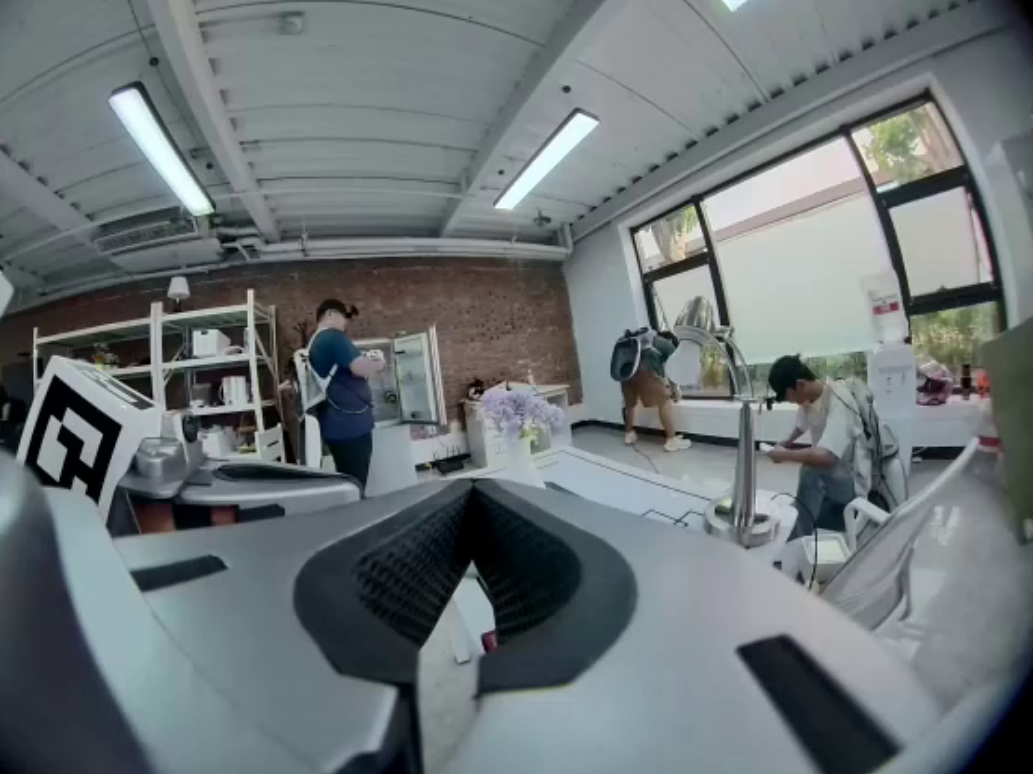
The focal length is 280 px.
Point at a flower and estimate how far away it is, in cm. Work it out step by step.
Location: (518, 413)
Opposite edges: (480, 410), (565, 418)
Size in the image = sqrt((565 - 480)^2 + (418 - 410)^2) = 85 px
True size ≈ 17.5 cm
Distance = focal length * true size / size in the image = 280 * 17.5 / 85 = 57.6 cm
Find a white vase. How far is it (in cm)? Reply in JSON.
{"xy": [518, 460], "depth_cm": 55.5}
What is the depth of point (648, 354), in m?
2.355
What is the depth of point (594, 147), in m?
2.122
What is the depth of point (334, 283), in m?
2.959
